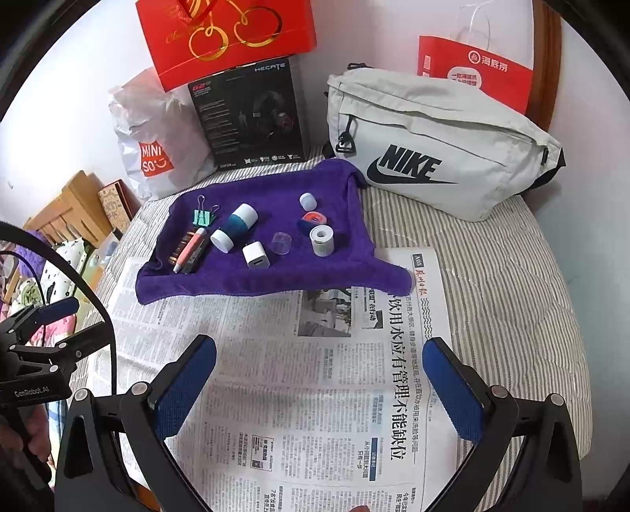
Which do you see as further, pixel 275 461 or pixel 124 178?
pixel 124 178

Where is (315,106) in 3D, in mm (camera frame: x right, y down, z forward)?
(-10, -353, 446)

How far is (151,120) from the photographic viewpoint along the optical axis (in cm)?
30.9

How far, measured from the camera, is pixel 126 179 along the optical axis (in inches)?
24.64

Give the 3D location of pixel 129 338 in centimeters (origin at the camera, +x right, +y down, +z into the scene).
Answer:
(-29.6, 10.9, 27.9)

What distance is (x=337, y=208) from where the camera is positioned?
14.77 inches

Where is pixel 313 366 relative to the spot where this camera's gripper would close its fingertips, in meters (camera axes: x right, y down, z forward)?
(-0.008, 0.068, 0.115)

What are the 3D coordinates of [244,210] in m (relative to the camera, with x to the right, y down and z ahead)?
(-0.115, -0.088, 0.349)

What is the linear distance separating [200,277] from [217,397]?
15.2 centimetres

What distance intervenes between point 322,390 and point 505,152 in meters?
0.38

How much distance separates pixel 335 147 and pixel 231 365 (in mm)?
380

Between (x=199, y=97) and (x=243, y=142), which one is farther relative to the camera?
(x=243, y=142)

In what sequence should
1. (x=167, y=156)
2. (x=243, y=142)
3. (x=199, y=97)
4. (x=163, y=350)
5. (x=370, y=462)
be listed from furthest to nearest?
(x=243, y=142)
(x=167, y=156)
(x=199, y=97)
(x=163, y=350)
(x=370, y=462)

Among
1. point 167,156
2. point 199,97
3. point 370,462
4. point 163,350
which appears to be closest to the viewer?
point 370,462

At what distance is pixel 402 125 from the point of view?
30.1cm

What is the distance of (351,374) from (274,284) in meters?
0.14

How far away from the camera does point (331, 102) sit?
1.107 feet

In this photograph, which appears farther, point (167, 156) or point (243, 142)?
point (243, 142)

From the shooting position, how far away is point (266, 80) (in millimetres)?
332

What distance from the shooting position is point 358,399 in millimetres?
214

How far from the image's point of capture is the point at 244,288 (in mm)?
297

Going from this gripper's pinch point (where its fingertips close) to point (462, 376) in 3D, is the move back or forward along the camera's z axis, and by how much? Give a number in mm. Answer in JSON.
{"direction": "back", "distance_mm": 57}

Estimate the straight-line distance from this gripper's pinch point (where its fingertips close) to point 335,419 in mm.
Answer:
137

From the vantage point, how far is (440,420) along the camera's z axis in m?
0.19

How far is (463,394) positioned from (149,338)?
37.2 centimetres

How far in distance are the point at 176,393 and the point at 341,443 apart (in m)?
0.19

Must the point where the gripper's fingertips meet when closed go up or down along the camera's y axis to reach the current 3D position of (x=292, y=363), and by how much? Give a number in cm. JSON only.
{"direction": "down", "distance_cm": 6.7}
